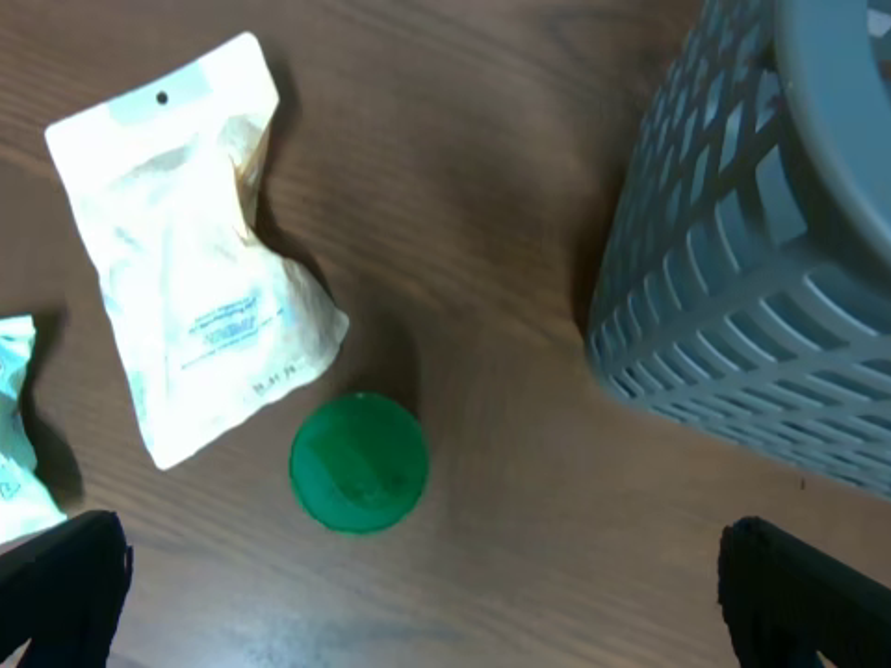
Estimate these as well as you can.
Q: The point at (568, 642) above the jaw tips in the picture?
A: No.
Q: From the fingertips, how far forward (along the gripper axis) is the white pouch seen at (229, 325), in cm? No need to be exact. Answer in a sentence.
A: Moving straight along its axis, the tool tip reaches the level of the white pouch seen at (229, 325) after 23 cm.
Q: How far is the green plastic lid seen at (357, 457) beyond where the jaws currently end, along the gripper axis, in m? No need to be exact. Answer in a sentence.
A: Measured along the approach axis, the fingertips are short of the green plastic lid seen at (357, 457) by 0.16 m.
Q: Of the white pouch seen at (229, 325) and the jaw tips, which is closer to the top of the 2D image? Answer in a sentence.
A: The white pouch seen at (229, 325) is nearer the top of the 2D image than the jaw tips.
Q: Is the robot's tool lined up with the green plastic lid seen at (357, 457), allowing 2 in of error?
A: no
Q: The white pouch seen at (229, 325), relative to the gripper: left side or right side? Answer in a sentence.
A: Relative to my fingers, the white pouch seen at (229, 325) is on my left.
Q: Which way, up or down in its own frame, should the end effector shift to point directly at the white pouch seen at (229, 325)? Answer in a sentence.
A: For pointing at the white pouch seen at (229, 325), the required vertical shift in the gripper's own frame is down.
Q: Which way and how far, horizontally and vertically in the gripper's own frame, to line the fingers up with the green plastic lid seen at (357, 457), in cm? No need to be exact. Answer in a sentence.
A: The sideways and vertical offset from the gripper's axis to the green plastic lid seen at (357, 457) is 3 cm left and 10 cm down.
